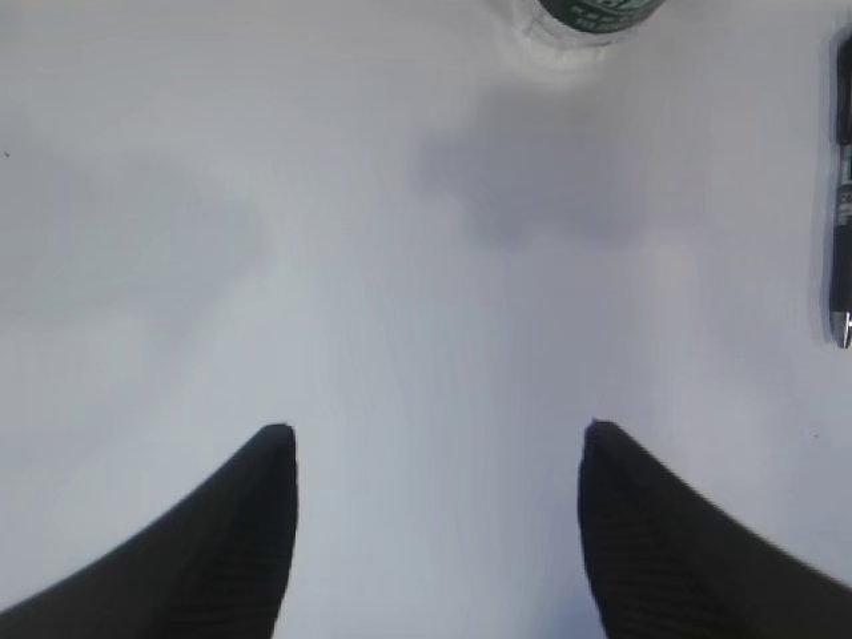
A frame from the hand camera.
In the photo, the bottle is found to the right of the gripper.
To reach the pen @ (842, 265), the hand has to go right.
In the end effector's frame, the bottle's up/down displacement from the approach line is 3 inches up.
